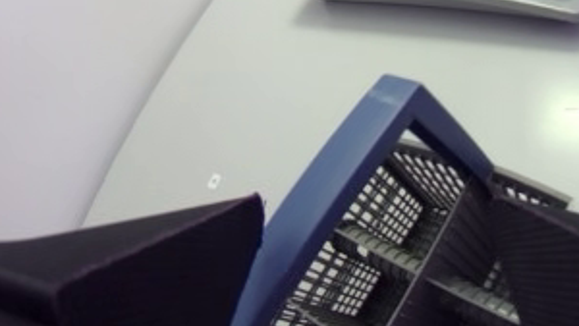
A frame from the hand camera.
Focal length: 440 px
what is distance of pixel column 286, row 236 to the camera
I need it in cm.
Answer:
I'd say 12.5 centimetres.
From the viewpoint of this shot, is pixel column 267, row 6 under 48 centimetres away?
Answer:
no
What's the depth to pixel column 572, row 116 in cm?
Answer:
It's 28.6 centimetres away.
